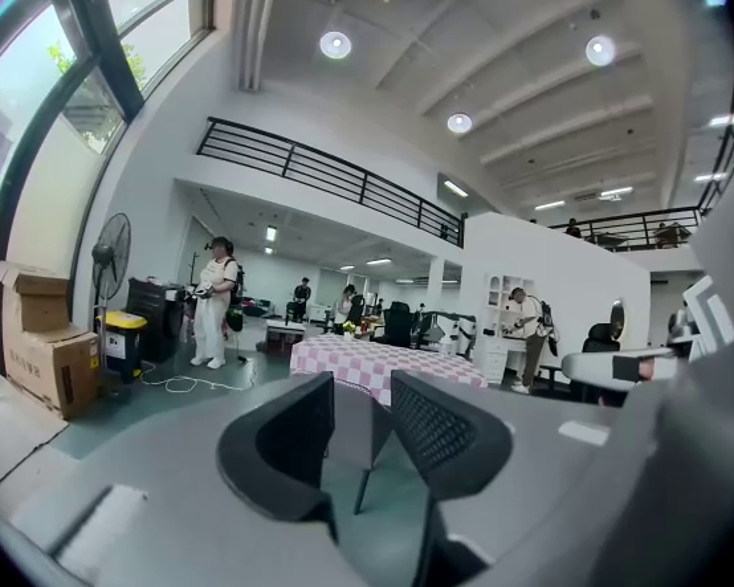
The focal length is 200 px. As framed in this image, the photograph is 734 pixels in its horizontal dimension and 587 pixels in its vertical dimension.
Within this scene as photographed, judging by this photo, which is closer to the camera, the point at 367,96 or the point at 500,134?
the point at 367,96

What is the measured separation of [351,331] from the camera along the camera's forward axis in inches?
62.44

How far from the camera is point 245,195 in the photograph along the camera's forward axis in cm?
254.2

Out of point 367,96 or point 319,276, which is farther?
point 319,276

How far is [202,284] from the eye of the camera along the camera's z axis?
5.884ft

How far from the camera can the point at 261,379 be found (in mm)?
2045

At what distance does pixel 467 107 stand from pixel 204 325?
652.2 centimetres

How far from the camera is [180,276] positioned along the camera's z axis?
3018 millimetres

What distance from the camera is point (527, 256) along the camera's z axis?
10.563ft

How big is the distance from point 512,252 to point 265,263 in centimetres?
672.4

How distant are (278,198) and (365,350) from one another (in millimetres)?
2710

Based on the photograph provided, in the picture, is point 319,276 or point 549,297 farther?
point 319,276

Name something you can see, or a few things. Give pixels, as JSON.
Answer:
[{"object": "chair", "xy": [350, 435]}]

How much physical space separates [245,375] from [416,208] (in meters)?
4.541

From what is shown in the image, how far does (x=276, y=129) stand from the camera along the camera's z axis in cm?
274.8

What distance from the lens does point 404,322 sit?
10.341 ft

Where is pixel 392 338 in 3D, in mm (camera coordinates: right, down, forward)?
(388, 683, 2974)

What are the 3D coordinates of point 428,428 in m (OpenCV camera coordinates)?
(0.030, 0.066, 0.085)
